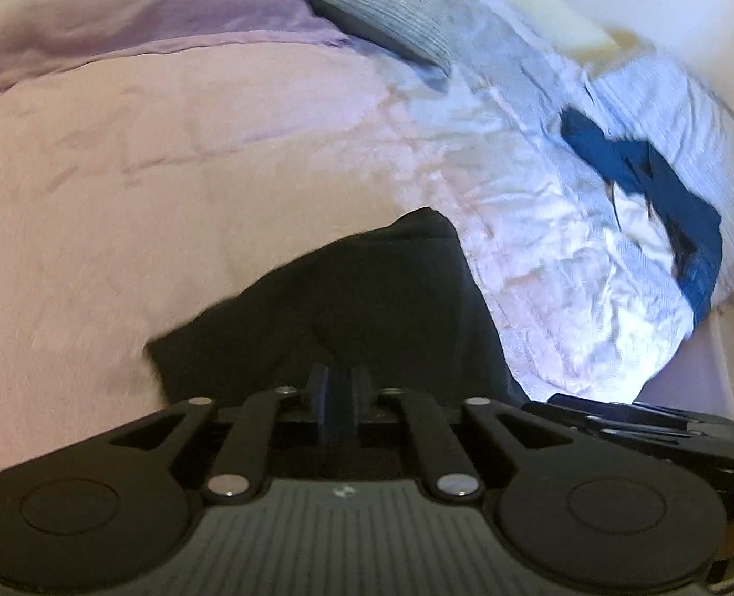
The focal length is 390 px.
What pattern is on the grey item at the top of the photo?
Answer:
Stripes
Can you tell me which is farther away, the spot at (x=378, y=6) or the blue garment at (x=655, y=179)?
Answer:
blue garment
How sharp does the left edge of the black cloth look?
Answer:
Slightly blurred
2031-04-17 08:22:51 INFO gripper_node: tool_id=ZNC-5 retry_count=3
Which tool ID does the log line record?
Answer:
The log line records the tool ID ZNC-5.
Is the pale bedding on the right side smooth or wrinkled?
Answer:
The pale bedding on the right side is wrinkled.
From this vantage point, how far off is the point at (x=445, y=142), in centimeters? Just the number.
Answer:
57.1
